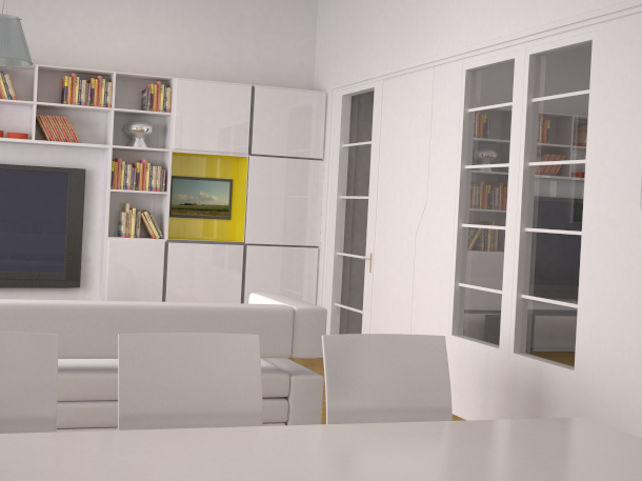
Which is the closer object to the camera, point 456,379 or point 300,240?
point 456,379

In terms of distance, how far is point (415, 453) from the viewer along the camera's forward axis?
2513 millimetres

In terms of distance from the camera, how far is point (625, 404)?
4889 mm

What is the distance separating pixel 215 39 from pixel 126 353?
6310mm

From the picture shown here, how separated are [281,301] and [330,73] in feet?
13.9

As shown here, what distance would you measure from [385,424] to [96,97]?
6.01 meters

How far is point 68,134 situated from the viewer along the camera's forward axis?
26.5 feet

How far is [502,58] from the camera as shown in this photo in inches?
239

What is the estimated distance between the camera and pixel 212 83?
8439 millimetres

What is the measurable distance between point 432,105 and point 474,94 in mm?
520

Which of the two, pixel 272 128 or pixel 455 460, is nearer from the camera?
pixel 455 460

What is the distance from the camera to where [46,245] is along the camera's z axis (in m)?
8.18

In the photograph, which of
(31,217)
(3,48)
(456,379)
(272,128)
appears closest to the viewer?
(3,48)

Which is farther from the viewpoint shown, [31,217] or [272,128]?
[272,128]

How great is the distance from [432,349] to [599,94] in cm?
242

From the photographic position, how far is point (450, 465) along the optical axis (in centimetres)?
241

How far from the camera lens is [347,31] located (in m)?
8.46

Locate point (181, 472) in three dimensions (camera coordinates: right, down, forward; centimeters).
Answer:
(-33, 55, 220)

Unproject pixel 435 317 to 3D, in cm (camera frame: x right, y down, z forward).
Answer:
(82, 55, 678)

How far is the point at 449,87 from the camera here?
669 centimetres

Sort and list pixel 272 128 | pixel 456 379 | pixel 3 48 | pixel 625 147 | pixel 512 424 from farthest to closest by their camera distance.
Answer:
pixel 272 128 → pixel 456 379 → pixel 3 48 → pixel 625 147 → pixel 512 424

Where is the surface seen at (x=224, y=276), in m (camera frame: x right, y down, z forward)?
(-0.89, 0.33, 8.57)

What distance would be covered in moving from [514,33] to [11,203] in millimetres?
4570
